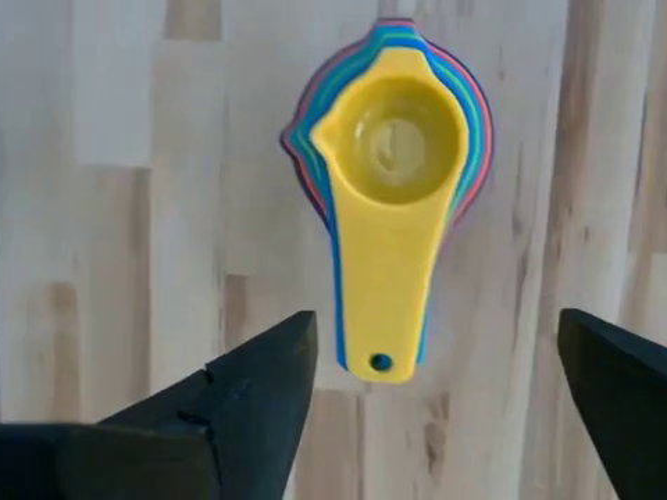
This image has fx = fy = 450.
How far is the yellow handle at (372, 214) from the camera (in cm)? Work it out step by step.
Real size ≈ 11.4 cm
Edge pixels: (344, 330), (412, 49)
Apparent size = √((412 - 344)² + (330 - 49)²) = 289 px
Depth = focal length × real size / apparent size = 450 × 11.4 / 289 = 17.8 cm
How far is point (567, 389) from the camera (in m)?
0.253
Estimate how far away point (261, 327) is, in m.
0.258
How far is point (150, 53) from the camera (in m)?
0.244
